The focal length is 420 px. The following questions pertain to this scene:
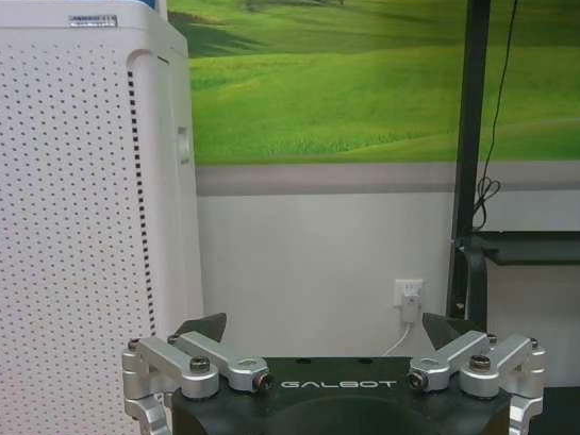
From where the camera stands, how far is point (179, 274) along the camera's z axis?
2.652 ft

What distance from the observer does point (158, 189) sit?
707mm

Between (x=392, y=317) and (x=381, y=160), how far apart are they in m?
0.474

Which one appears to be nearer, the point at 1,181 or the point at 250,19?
the point at 1,181

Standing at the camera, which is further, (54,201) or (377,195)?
(377,195)

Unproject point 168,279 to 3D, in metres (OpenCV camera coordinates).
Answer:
(-0.214, 0.109, 0.747)

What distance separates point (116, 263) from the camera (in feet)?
2.331

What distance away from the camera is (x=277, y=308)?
1255mm

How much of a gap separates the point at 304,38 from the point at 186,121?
419 mm

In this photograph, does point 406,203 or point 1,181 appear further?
point 406,203

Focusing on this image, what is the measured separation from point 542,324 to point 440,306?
32.9 cm

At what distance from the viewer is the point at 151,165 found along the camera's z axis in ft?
2.267

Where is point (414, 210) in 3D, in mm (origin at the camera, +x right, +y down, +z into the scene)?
(354, -21, 1184)

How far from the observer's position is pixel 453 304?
109.1cm

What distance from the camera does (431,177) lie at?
3.818ft

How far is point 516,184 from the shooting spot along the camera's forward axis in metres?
1.165

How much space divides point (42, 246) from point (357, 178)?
77.3 centimetres

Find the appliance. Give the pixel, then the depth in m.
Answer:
[58,229], 0.700 m
